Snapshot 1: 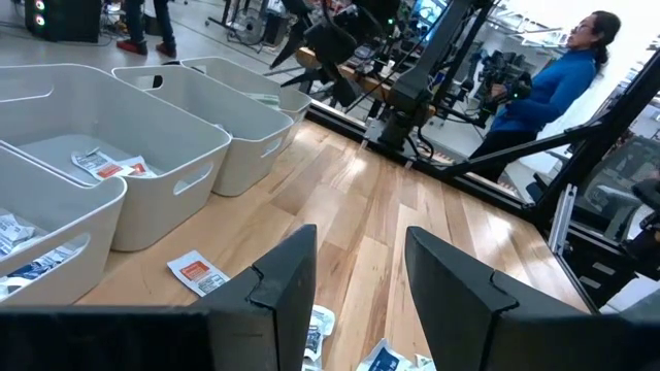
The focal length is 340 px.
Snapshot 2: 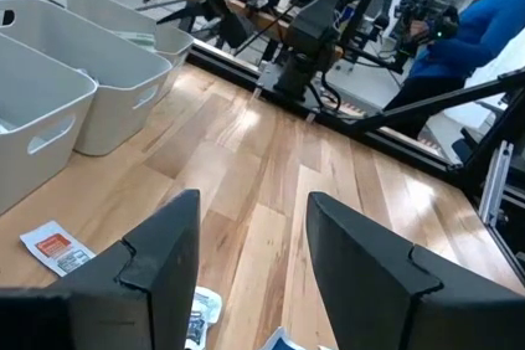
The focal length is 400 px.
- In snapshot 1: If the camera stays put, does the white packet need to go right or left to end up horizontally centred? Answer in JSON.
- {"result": "right"}
